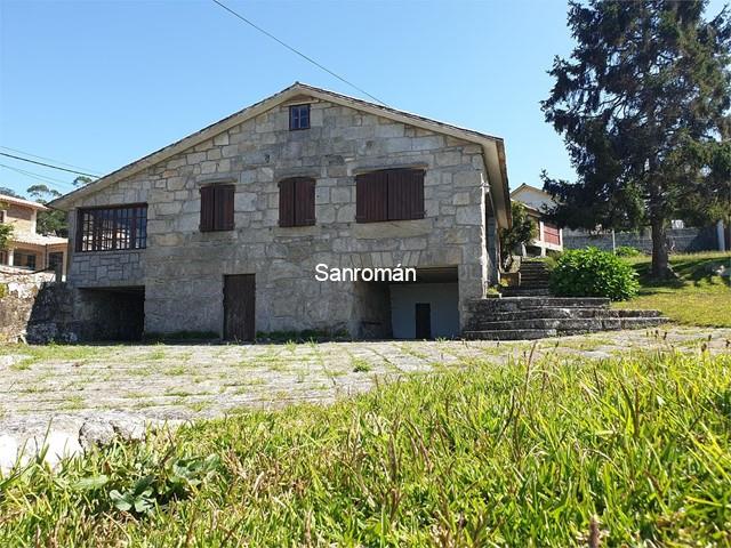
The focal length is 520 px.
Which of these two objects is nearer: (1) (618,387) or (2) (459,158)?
(1) (618,387)

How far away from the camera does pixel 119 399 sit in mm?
3715

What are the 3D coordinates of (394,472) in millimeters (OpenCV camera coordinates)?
(89, 609, 1592)

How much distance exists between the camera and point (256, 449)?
2121mm

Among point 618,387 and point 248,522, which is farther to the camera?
point 618,387

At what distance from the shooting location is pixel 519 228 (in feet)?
67.8

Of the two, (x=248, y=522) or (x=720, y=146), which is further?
(x=720, y=146)

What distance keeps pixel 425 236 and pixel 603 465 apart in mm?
9967

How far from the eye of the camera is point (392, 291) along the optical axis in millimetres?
14805

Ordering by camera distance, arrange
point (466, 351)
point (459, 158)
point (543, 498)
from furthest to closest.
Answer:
point (459, 158) → point (466, 351) → point (543, 498)

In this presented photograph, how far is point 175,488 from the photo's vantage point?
1.83 metres

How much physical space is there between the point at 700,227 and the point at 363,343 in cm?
1334

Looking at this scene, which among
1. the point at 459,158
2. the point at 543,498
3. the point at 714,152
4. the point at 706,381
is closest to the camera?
the point at 543,498

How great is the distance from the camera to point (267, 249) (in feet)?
40.1

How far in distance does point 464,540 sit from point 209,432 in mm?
1625

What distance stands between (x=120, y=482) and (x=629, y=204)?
54.6ft

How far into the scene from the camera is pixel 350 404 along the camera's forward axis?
112 inches

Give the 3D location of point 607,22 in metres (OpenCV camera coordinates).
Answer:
(7.98, -8.32, 17.12)

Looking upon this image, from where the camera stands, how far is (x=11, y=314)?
458 inches

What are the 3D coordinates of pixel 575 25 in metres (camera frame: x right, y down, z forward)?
(7.41, -8.78, 18.33)

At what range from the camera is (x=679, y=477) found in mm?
1362

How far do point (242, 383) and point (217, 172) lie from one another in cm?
939

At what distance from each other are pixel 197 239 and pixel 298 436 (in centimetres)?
1128
